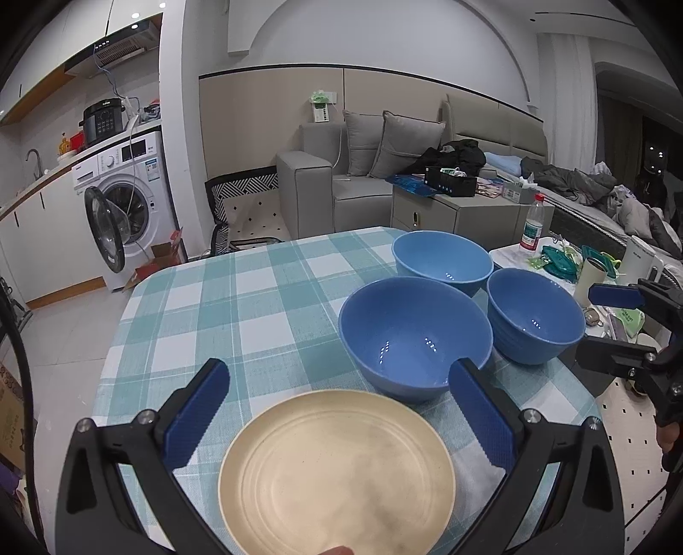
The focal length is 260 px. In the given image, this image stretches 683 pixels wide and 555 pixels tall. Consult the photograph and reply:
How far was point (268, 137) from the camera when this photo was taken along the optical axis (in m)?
1.554

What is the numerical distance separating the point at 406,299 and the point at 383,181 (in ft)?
4.450

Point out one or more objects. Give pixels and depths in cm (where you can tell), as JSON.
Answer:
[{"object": "cup", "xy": [589, 278]}, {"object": "bottle", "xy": [532, 226], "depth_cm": 65.8}, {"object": "teal checked tablecloth", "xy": [239, 308], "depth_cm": 41.0}, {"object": "grey sofa", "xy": [354, 171], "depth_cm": 159.7}]

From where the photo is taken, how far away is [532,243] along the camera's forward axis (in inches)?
26.70

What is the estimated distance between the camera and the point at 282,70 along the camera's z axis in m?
1.304

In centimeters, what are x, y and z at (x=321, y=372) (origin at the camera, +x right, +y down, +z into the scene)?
(-2.2, 10.8, 30.8)

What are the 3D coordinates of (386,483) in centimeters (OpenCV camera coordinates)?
(4.2, 18.2, 18.4)

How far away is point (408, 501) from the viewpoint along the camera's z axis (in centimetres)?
16.5

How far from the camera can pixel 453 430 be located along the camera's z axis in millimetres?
231

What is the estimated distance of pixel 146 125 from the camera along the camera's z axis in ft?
2.828

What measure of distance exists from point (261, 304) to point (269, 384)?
16.2 cm

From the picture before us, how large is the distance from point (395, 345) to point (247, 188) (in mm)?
1721

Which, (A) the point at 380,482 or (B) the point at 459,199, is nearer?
(A) the point at 380,482

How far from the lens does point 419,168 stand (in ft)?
4.641

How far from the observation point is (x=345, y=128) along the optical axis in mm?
1549

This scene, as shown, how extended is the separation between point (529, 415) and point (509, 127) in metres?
2.989

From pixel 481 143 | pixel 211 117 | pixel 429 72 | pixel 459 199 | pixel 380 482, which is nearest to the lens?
pixel 380 482

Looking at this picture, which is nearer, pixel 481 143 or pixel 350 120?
pixel 350 120
